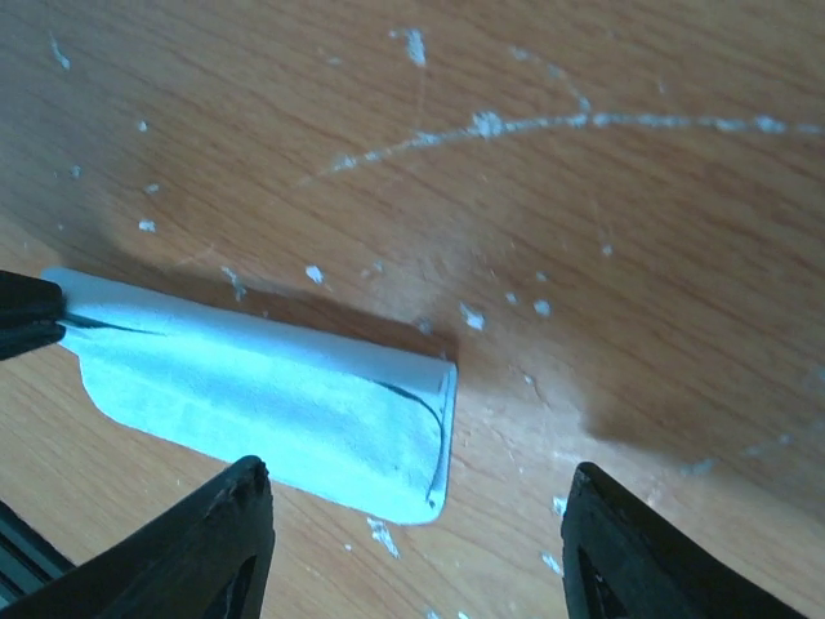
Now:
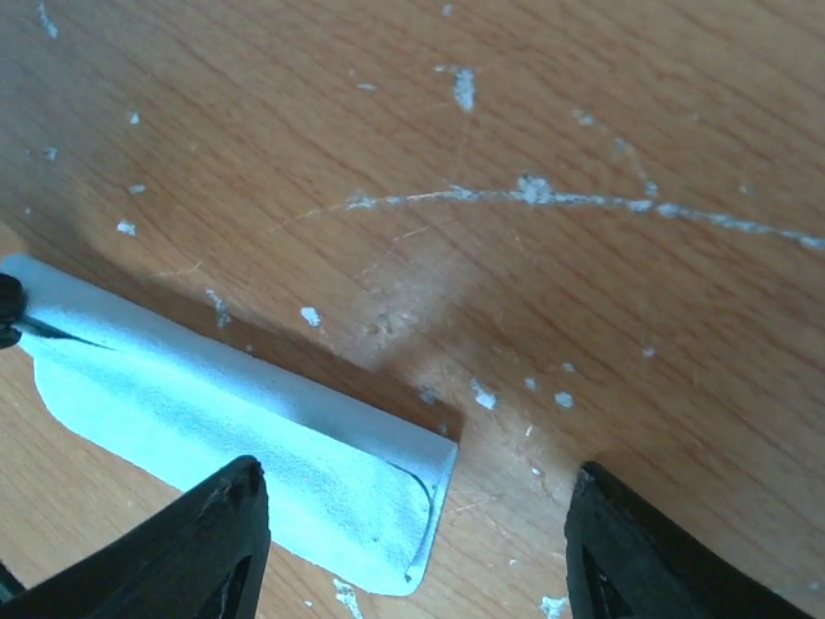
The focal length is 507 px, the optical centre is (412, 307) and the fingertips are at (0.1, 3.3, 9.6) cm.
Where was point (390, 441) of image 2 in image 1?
[398, 374]
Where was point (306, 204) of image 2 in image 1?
[297, 174]
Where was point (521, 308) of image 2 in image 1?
[493, 232]
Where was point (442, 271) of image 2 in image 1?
[421, 211]
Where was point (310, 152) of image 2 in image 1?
[294, 127]
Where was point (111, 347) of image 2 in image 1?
[143, 329]
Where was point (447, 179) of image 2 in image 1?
[413, 129]
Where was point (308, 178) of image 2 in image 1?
[296, 150]
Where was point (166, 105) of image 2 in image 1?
[168, 109]
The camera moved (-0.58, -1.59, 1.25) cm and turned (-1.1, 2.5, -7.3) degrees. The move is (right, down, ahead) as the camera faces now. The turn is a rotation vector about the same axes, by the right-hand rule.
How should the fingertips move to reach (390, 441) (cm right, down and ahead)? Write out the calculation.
Match in image 1: (398, 374)
Lens distortion: small
With the camera's turn undone = (398, 374) rotated by (1.1, -2.5, 7.3) degrees = (368, 361)
Shift in y = 361 - 441 = -80 px
Pixels from centre = 361 - 307 = 54 px
Depth = (focal length · move down - pixels from centre · move ahead) / shift = (507 · (-1.59) - 54 · 1.25) / (-80) = (-806.13 - 67.5) / (-80) = -873.63 / (-80) = 10.9 cm
Right of the camera = (x - centre x) · depth / focal length = (390 - 412) · 10.9 / 507 = -0.5 cm
Down from the camera = (y - centre y) · depth / focal length = (441 - 307) · 10.9 / 507 = 2.9 cm
Offset = (right, down, depth) - fingertips = (-0.5, 2.9, 10.9) - (0.1, 3.3, 9.6) = (-0.6, -0.4, 1.3) cm
Would closing now pinch that exact spot? maybe
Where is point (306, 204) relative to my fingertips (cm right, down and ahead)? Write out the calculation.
Match in image 1: (297, 174)
Lens distortion: small
With the camera's turn undone = (297, 174) rotated by (1.1, -2.5, 7.3) degrees = (292, 147)
Shift in y = 147 - 204 = -57 px
Pixels from centre = 147 - 307 = -160 px
Depth = (focal length · move down - pixels from centre · move ahead) / shift = (507 · (-1.59) - (-160) · 1.25) / (-57) = (-806.13 - (-200)) / (-57) = -606.13 / (-57) = 10.6 cm
Right of the camera = (x - centre x) · depth / focal length = (306 - 412) · 10.6 / 507 = -2.2 cm
Down from the camera = (y - centre y) · depth / focal length = (204 - 307) · 10.6 / 507 = -2.2 cm
Offset = (right, down, depth) - fingertips = (-2.2, -2.2, 10.6) - (0.1, 3.3, 9.6) = (-2.3, -5.5, 1.0) cm
Would closing now pinch that exact spot? no
